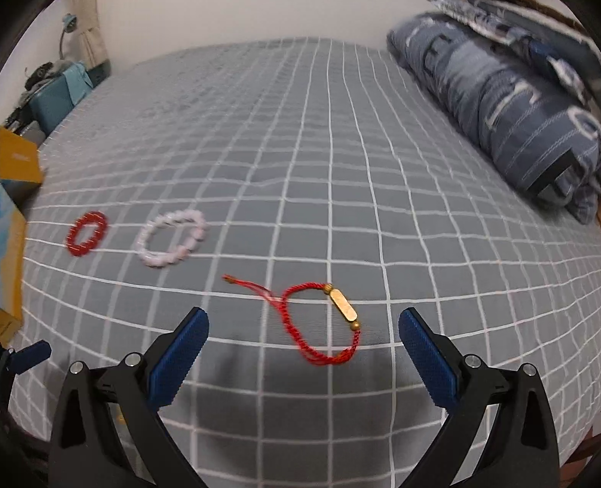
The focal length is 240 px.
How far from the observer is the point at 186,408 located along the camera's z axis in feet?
0.418

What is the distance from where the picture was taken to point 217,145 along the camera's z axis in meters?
0.321

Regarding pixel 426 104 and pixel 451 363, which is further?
pixel 426 104

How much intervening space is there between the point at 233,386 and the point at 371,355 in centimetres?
10.5

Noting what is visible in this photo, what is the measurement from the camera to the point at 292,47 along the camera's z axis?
2.171ft

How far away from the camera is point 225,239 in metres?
0.213

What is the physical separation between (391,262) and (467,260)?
92mm

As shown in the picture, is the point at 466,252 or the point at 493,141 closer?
the point at 466,252

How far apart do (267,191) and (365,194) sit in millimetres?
110

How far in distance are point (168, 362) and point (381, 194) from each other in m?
0.260

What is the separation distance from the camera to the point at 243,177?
0.900ft

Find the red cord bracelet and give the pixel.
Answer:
[319,325]

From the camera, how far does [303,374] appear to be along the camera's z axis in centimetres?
15.0

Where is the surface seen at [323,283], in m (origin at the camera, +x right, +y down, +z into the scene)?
(0.018, 0.032, 0.188)

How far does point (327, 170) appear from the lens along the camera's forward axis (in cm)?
28.5

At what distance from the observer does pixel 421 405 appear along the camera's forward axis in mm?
132

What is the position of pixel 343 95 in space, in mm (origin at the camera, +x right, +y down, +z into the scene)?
(100, -353, 475)

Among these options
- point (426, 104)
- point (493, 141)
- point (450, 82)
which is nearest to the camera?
point (493, 141)
